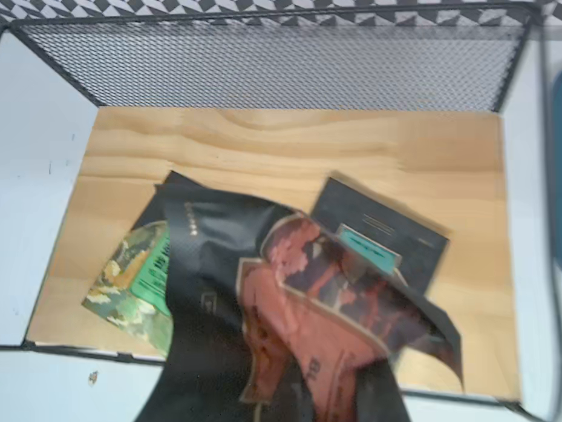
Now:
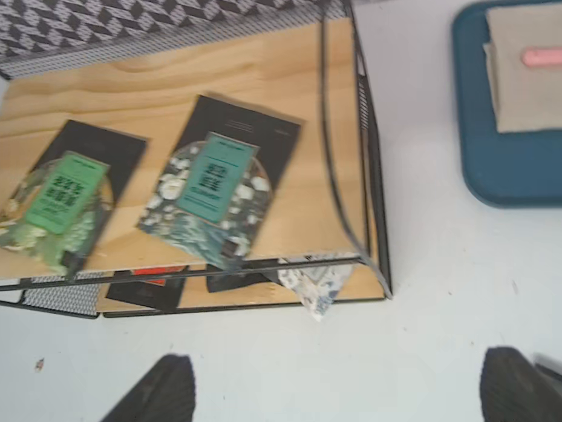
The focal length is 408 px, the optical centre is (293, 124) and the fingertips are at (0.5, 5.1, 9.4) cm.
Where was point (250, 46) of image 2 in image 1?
[382, 123]
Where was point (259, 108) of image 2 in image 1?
[398, 206]
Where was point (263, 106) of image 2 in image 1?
[403, 204]
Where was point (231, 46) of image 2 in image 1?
[361, 119]
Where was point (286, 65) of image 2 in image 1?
[427, 158]
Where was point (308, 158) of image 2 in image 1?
[457, 279]
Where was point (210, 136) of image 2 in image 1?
[343, 230]
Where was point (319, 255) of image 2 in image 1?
[472, 395]
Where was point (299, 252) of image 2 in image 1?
[451, 390]
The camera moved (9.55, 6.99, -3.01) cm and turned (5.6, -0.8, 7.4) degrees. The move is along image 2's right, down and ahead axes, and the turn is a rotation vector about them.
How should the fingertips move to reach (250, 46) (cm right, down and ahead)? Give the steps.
Same point in image 1: (382, 123)
Lens distortion: small
Corrected for the turn = (382, 123) rotated by (-5.6, 0.8, -7.4) degrees = (390, 151)
Disparity in x = 390 - 250 = 140 px
Pixels from centre = 390 - 293 = 97 px
Depth = (focal length * move right - pixels from centre * move ahead) / disparity = (408 * 9.55 - 97 * (-3.01)) / 140 = (3896.4 - (-291.97)) / 140 = 4188.37 / 140 = 29.9 cm
Right of the camera ~ -3.2 cm
Down from the camera ~ -5.4 cm
From the fingertips = (right, down, depth) - fingertips = (-3.2, -5.4, 29.9) - (0.5, 5.1, 9.4) = (-3.7, -10.5, 20.5) cm
Between the fingers? no
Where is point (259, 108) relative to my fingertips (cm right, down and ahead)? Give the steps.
Same point in image 1: (398, 206)
Lens distortion: small
Corrected for the turn = (398, 206) rotated by (-5.6, 0.8, -7.4) degrees = (419, 234)
Disparity in x = 419 - 259 = 160 px
Pixels from centre = 419 - 293 = 126 px
Depth = (focal length * move right - pixels from centre * move ahead) / disparity = (408 * 9.55 - 126 * (-3.01)) / 160 = (3896.4 - (-379.26)) / 160 = 4275.66 / 160 = 26.7 cm
Right of the camera = (x - centre x) * depth / focal length = (259 - 293) * 26.7 / 408 = -2.2 cm
Down from the camera = (y - centre y) * depth / focal length = (108 - 124) * 26.7 / 408 = -1.0 cm
From the fingertips = (right, down, depth) - fingertips = (-2.2, -1.0, 26.7) - (0.5, 5.1, 9.4) = (-2.7, -6.1, 17.3) cm
Between the fingers? no
